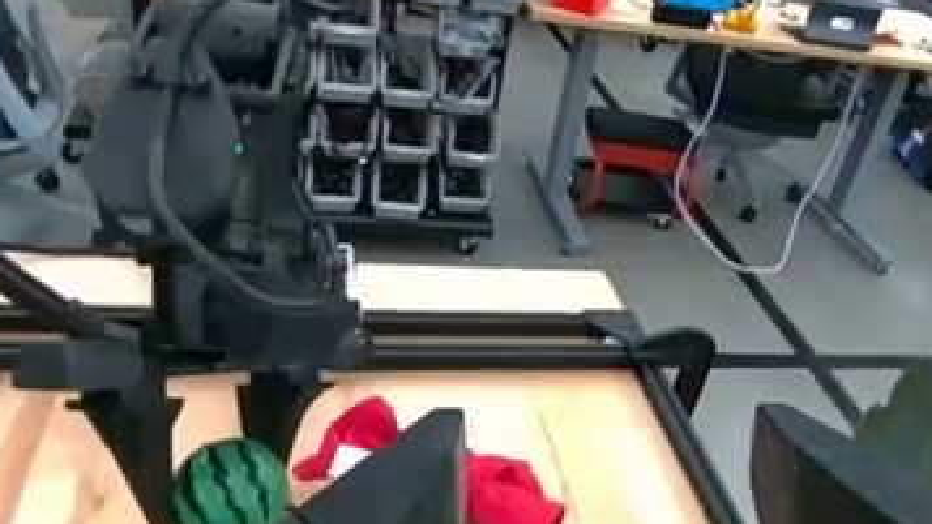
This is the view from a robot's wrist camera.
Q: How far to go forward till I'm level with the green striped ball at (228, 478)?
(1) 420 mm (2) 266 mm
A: 2
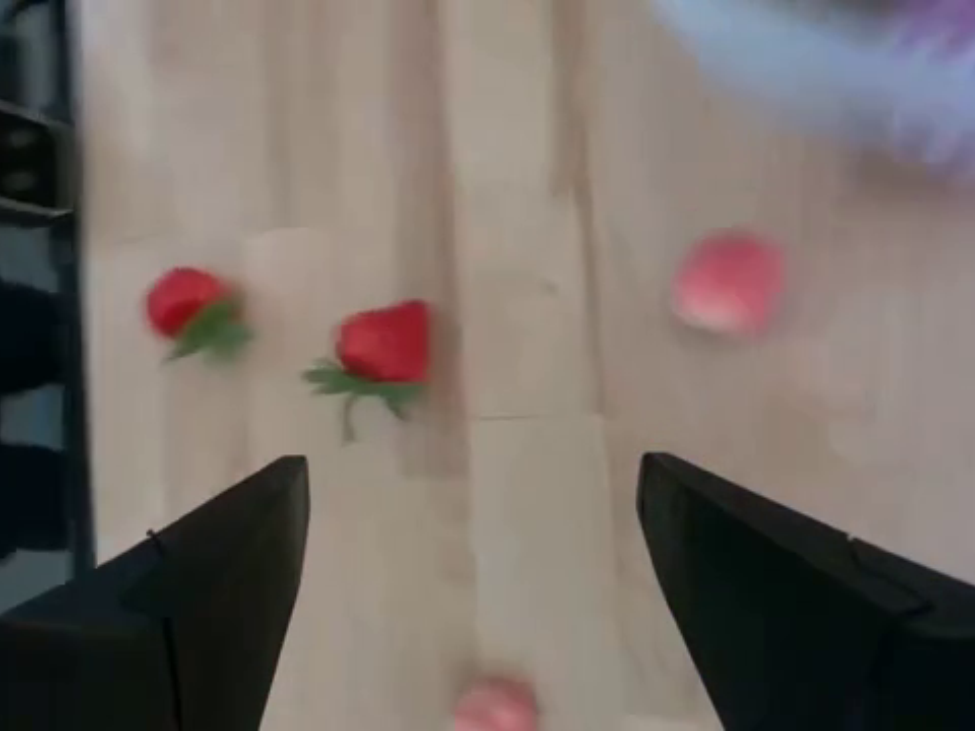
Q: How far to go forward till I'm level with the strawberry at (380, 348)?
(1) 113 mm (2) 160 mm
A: 1
